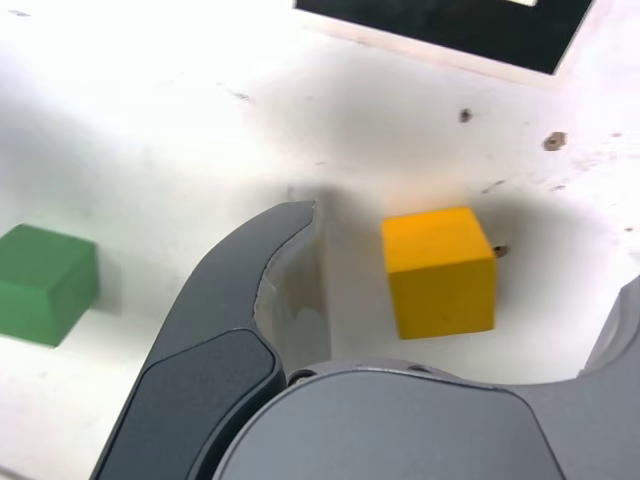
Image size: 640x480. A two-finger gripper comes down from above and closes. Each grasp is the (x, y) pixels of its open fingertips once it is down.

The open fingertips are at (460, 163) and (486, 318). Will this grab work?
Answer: Yes

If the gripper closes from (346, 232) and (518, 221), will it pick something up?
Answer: Yes

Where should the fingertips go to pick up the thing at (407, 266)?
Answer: [[363, 265], [505, 249]]

